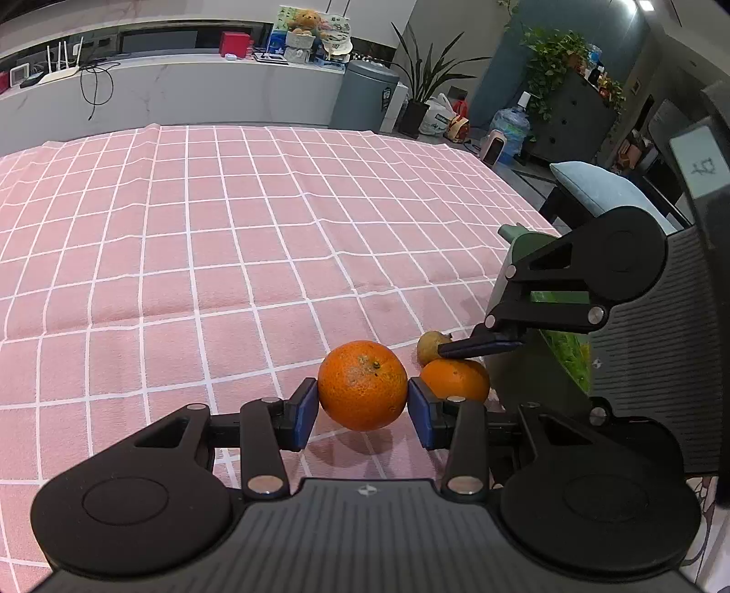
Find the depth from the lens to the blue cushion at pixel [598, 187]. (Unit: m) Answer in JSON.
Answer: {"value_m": 0.572}
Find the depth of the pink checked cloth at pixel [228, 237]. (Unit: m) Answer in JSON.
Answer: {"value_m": 0.262}
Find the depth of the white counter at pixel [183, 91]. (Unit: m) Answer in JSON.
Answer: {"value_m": 1.119}
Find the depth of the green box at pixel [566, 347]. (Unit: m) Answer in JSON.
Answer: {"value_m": 0.224}
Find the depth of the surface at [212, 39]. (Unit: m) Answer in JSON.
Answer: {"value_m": 1.181}
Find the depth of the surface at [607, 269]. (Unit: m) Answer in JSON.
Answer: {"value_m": 0.113}
